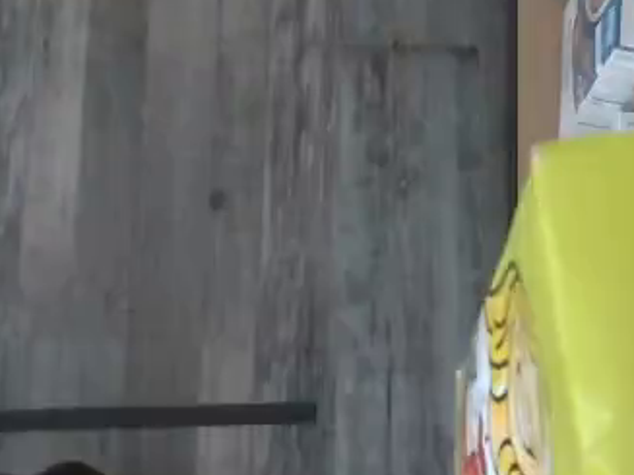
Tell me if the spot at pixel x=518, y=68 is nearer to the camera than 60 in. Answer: Yes.
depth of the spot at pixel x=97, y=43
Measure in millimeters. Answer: 1122 mm, roughly.
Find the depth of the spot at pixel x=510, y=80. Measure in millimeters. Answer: Estimated at 1075 mm.
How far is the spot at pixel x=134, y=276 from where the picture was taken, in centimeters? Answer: Approximately 105.5 cm.
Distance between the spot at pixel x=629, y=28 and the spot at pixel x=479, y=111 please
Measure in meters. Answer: Around 0.290 m, point to point.
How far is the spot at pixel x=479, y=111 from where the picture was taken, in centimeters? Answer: Around 108.1 cm.
